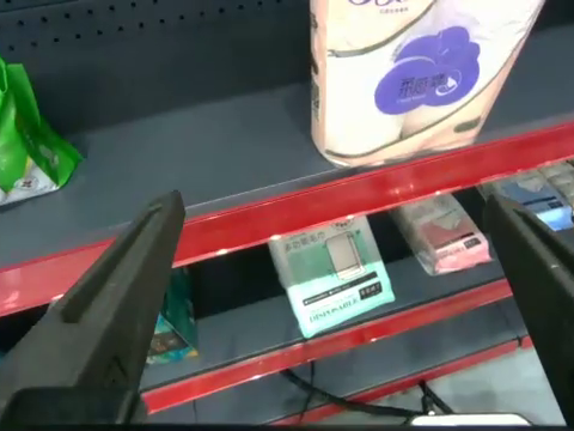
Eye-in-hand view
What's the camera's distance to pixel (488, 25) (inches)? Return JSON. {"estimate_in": 9.9}
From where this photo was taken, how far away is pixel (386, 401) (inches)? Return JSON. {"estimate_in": 39.9}
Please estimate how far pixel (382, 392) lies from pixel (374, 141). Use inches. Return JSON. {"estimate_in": 34.1}
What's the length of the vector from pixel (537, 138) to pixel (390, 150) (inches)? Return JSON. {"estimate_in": 6.2}
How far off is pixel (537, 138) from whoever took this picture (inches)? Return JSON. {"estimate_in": 14.4}
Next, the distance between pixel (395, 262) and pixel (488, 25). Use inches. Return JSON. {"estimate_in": 21.4}
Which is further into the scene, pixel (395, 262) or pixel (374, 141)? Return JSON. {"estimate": "pixel (395, 262)"}
